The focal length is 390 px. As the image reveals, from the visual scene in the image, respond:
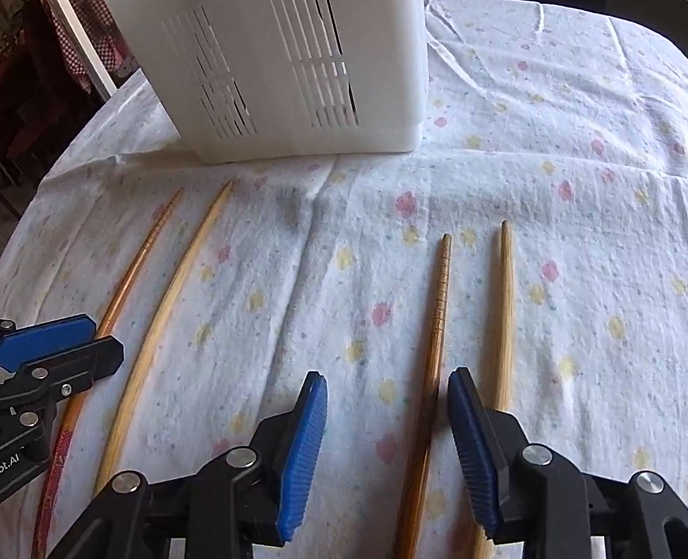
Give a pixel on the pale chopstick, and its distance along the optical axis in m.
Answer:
(505, 315), 0.132 m

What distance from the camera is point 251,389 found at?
0.141 meters

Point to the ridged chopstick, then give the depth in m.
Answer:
(437, 328), 0.137 m

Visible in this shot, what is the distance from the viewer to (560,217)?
0.488 feet

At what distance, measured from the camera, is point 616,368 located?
0.369 ft

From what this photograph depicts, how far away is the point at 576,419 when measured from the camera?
108 millimetres

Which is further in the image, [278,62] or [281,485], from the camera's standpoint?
[278,62]

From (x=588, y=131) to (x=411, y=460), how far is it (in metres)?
0.189

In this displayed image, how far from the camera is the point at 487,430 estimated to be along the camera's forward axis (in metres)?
0.082

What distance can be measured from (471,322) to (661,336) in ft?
0.259

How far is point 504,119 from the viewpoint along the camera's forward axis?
188 mm

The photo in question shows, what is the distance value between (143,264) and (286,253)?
0.281ft

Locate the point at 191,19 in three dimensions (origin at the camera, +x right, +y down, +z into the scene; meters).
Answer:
(-0.069, -0.111, 0.132)

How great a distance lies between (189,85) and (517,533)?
214 mm

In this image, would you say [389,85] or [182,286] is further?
[182,286]

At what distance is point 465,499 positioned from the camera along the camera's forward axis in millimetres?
105

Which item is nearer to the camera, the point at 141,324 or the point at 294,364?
the point at 294,364

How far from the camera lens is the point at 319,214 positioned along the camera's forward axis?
0.567ft

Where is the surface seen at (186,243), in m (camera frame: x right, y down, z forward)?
(-0.081, -0.019, 0.190)
